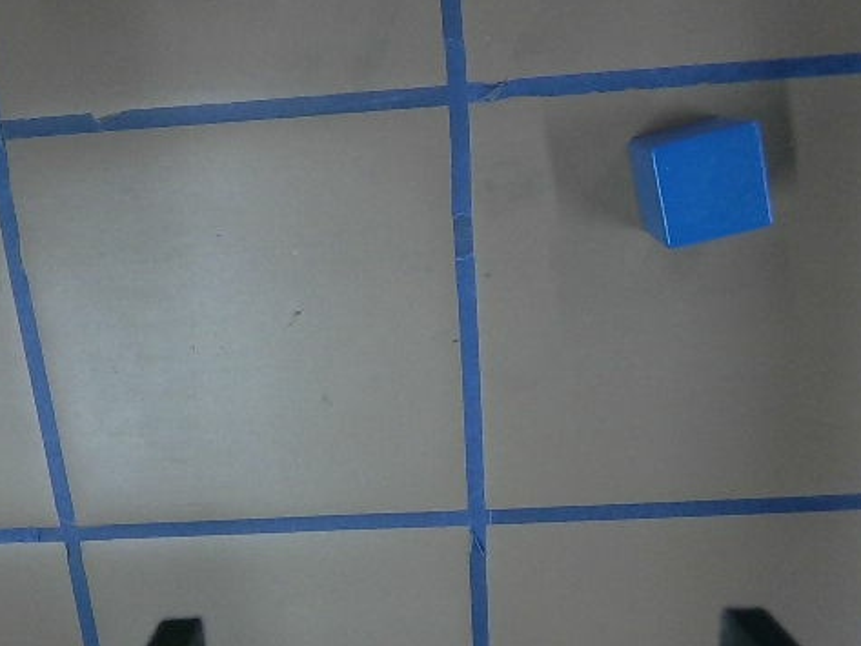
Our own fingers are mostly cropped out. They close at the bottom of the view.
(1) tool tip to the blue block at <701, 173>, distance please
Use meters. Number only.
Solution: 0.289
